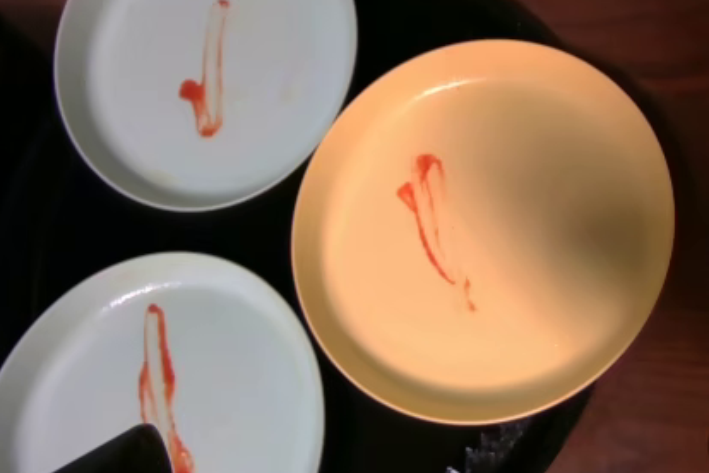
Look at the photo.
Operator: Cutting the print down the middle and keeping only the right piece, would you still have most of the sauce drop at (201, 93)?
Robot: No.
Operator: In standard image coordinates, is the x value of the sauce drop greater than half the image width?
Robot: No.
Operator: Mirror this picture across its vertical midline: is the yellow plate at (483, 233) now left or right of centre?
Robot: Left.
